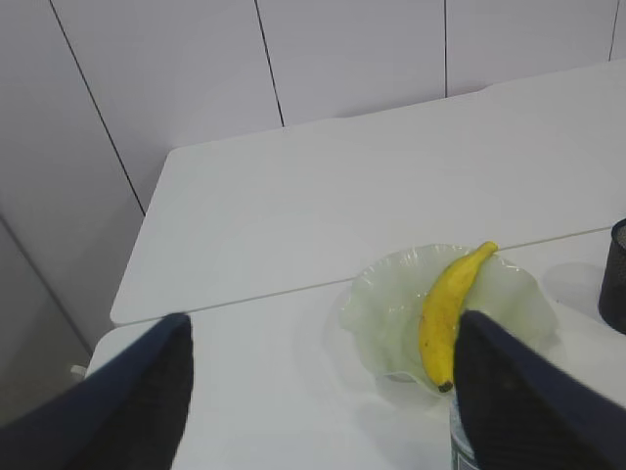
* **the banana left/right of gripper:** right
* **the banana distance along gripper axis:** 36 cm
